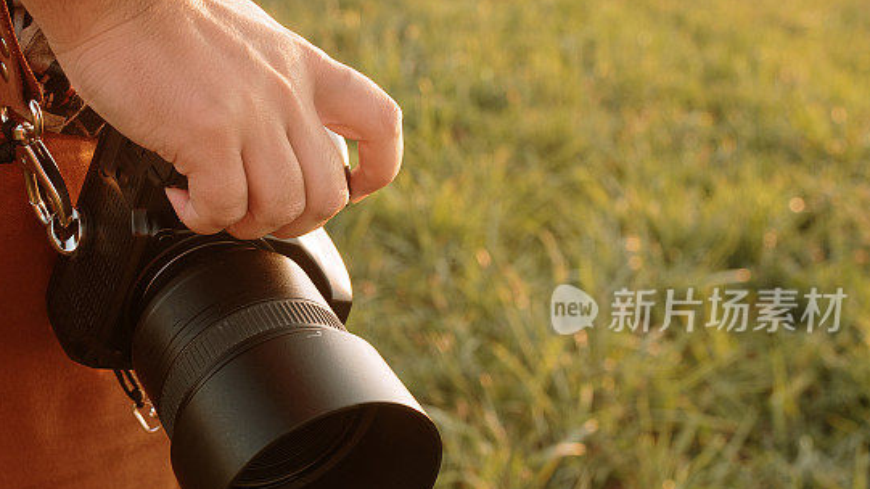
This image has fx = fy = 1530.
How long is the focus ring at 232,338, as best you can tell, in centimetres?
Around 6.9 centimetres
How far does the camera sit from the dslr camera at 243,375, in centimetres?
Around 57.7 centimetres
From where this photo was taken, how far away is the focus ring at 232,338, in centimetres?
Around 59.1 centimetres
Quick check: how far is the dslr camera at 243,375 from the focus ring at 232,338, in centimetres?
Around 2.0 centimetres
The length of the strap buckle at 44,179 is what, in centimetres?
Around 6.0 centimetres
